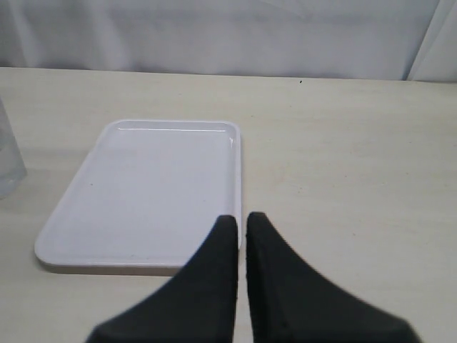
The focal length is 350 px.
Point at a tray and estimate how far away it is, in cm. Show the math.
Location: (146, 196)
Endpoints: (66, 192), (241, 195)
Size in the image = √((241 − 66)² + (195 − 192)²) = 175 px
Actual size ≈ 20.0 cm
Depth = focal length × actual size / size in the image = 350 × 20.0 / 175 = 40.0 cm
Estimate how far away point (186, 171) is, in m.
0.456
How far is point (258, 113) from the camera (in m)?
0.594
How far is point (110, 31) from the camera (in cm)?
70.0
